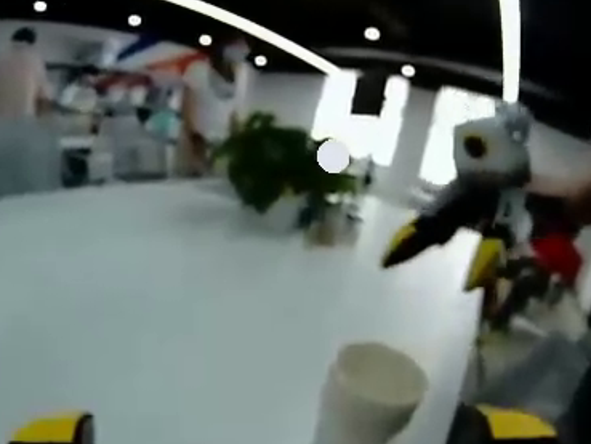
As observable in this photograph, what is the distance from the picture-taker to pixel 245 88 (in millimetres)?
6404

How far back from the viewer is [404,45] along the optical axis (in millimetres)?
4409

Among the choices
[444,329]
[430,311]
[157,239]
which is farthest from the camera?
[157,239]

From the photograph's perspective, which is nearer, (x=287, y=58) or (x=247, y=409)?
(x=247, y=409)

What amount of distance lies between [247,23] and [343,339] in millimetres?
4658

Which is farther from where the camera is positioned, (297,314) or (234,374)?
(297,314)

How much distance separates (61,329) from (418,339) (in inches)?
20.42

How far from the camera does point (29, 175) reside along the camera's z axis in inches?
33.90

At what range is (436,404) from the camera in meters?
0.348

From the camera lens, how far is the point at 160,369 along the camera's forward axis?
0.320 m

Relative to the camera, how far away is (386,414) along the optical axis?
0.191m

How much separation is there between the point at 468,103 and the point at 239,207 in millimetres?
5057

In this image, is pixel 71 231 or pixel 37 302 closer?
pixel 37 302

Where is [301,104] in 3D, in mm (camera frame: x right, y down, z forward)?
(135, -2113, 5913)

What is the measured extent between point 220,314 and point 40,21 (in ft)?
17.475

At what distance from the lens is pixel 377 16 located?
3.723 metres

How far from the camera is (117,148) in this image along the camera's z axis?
240.6cm

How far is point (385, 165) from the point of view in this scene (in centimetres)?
546.9

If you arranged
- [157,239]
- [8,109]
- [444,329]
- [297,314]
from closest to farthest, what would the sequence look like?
[297,314]
[444,329]
[157,239]
[8,109]

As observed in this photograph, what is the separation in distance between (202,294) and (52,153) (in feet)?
2.862

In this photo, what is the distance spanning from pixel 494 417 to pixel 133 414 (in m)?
0.292

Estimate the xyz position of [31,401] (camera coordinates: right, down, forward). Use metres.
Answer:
(-0.249, 0.159, 0.214)

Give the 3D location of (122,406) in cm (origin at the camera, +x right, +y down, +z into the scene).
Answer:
(-16.1, 16.7, 25.4)
